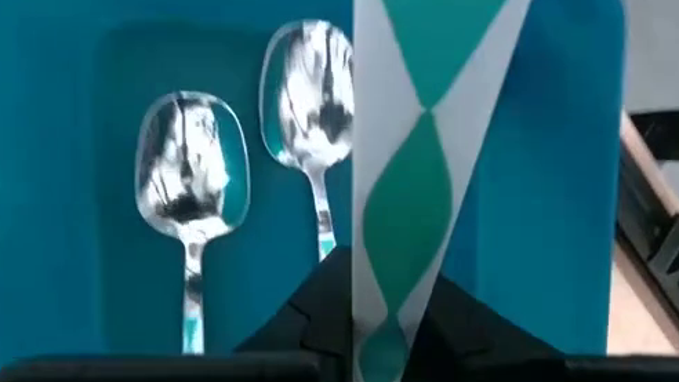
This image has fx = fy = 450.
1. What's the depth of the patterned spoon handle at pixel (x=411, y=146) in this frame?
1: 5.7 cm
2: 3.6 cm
1
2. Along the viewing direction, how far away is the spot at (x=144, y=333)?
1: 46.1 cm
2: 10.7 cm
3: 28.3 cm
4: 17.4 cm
4
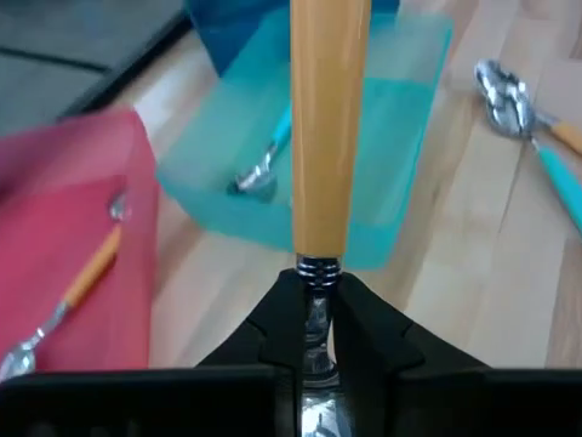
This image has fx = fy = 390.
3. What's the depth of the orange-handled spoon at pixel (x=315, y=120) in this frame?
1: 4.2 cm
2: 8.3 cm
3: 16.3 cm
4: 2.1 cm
2
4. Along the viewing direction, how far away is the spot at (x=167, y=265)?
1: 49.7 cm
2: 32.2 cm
2
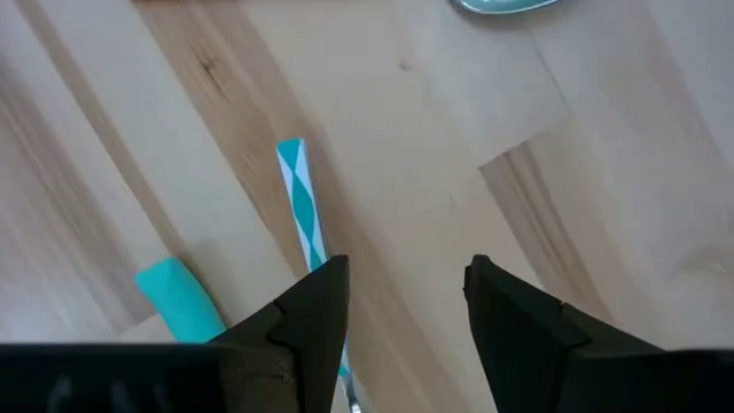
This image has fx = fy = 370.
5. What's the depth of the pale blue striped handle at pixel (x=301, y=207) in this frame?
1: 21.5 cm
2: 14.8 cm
2
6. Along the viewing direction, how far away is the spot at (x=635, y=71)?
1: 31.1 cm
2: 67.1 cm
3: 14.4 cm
3
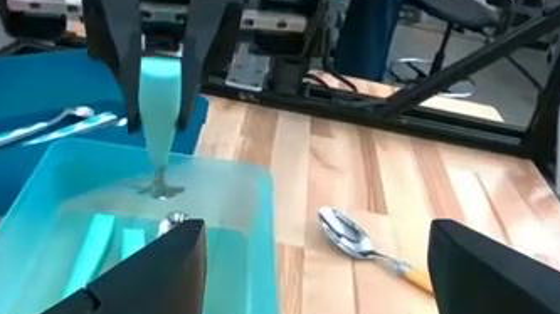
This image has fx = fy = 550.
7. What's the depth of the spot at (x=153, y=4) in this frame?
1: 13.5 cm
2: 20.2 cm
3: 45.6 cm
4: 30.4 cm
4
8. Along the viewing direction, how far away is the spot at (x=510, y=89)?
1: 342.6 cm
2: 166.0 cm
1
